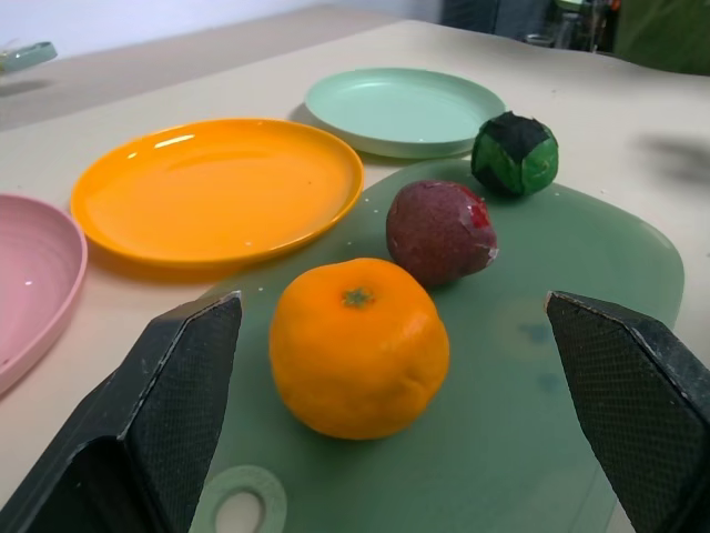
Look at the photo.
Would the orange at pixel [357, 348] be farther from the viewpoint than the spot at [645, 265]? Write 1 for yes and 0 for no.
0
